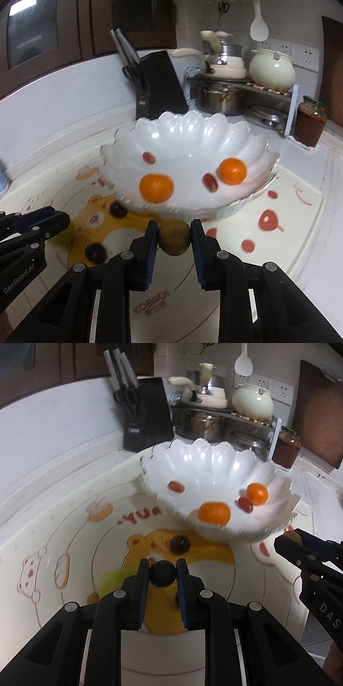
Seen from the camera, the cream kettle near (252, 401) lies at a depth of 0.397 m.
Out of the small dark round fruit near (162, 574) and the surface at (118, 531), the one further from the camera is the surface at (118, 531).
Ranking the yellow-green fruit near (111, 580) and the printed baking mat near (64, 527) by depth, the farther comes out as the printed baking mat.
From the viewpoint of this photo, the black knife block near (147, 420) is 0.388 m away.
